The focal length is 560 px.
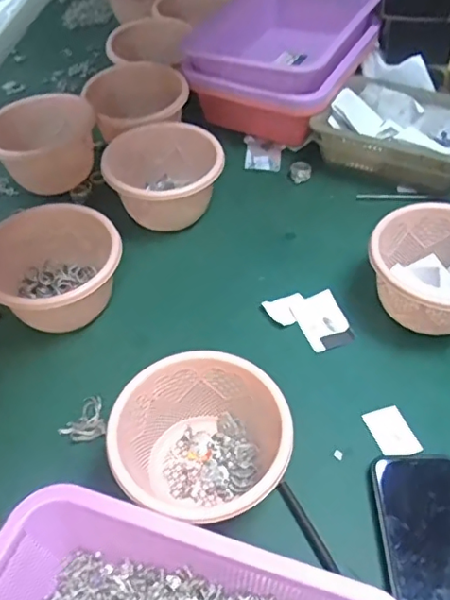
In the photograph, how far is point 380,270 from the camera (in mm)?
565

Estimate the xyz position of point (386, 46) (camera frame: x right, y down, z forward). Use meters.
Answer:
(0.250, -0.393, 0.879)

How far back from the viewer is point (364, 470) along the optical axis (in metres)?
0.508

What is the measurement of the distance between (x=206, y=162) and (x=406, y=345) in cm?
34.2

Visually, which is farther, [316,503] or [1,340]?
[1,340]

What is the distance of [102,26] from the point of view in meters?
1.052

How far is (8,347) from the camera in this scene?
0.607 metres

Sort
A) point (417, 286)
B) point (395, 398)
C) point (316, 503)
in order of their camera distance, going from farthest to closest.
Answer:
point (417, 286) > point (395, 398) > point (316, 503)

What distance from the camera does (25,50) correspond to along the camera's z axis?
3.342ft

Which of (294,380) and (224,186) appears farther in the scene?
(224,186)

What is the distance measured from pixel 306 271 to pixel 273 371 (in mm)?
152

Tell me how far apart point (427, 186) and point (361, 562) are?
49.3cm

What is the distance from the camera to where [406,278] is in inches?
25.33

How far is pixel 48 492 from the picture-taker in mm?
419

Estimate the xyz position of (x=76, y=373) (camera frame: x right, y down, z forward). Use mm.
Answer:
(-156, 78, 581)

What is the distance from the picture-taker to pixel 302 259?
2.256 ft

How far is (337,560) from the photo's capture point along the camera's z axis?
459 millimetres

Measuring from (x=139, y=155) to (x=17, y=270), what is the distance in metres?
0.222

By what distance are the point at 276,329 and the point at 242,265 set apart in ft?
0.360

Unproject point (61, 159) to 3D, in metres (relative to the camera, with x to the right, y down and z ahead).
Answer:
(-0.214, -0.184, 0.733)

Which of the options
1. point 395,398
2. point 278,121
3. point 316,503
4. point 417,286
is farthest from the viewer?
point 278,121

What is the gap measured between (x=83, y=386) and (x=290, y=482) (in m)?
0.230

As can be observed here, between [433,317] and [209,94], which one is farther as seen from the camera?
[209,94]
